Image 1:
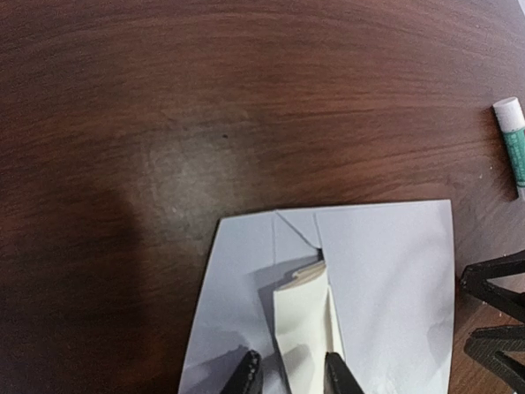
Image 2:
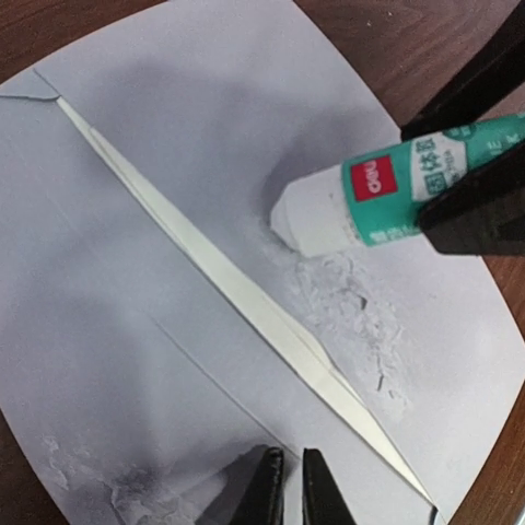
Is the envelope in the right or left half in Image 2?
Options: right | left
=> left
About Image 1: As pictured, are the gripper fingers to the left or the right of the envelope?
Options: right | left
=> left
